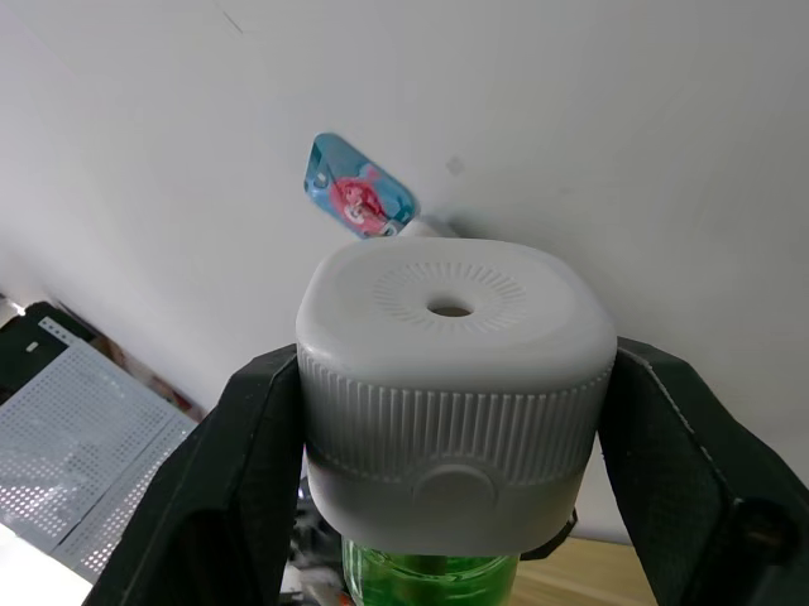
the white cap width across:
4.8 centimeters
